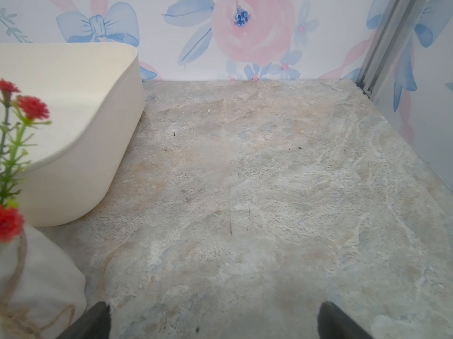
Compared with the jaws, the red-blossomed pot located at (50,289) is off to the left.
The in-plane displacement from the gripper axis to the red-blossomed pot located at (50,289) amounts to 10.7cm to the left and 2.6cm down.
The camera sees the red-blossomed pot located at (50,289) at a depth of 13.8cm.
